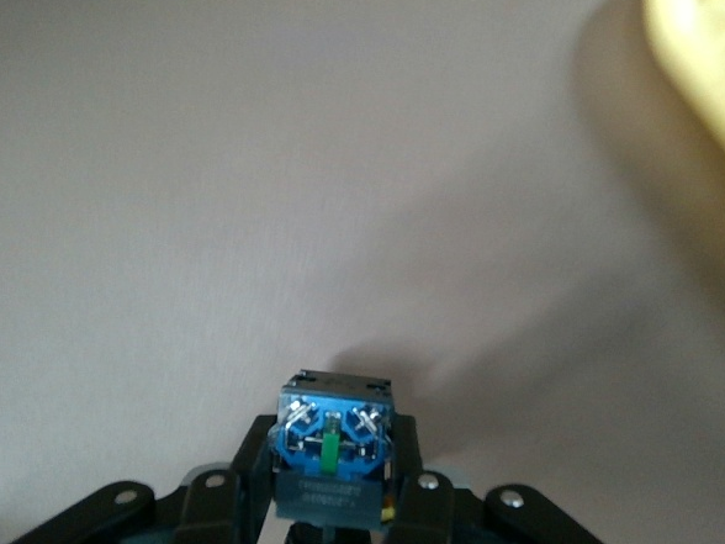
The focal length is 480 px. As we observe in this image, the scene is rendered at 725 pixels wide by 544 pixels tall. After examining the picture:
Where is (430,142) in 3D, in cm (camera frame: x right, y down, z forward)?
(2.6, -5.0, 18.2)

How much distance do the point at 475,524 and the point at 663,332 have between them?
0.112 meters

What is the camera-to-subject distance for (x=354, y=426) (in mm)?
136

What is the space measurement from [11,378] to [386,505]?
17.7cm

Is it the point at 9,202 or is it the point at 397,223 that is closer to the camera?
the point at 397,223

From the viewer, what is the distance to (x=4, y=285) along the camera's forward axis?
8.15 inches

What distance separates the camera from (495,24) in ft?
0.582

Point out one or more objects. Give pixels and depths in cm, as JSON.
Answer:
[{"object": "yellow-capped button", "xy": [333, 459], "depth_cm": 13.2}]

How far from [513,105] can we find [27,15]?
20.6 cm

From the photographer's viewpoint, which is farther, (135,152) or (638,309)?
(135,152)

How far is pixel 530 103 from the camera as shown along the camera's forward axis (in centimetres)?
17.6

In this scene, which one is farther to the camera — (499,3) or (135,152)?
(135,152)

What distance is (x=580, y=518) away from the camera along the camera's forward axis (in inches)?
7.00

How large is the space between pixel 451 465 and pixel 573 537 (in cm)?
9.0

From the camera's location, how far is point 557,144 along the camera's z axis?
175 millimetres

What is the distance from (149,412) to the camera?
0.199 meters

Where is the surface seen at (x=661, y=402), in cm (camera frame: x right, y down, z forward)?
(11.0, 4.8, 17.3)

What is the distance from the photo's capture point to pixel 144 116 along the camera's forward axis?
19.7cm
